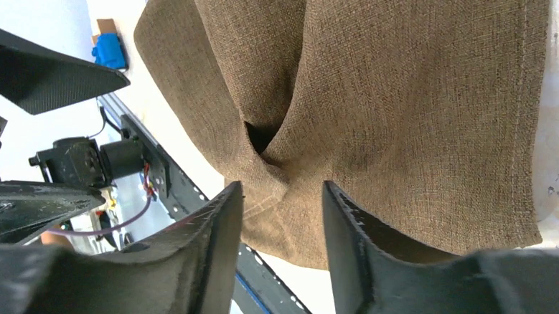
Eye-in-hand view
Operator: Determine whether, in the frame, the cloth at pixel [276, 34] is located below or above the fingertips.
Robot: above
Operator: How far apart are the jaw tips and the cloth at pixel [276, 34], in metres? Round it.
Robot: 0.08
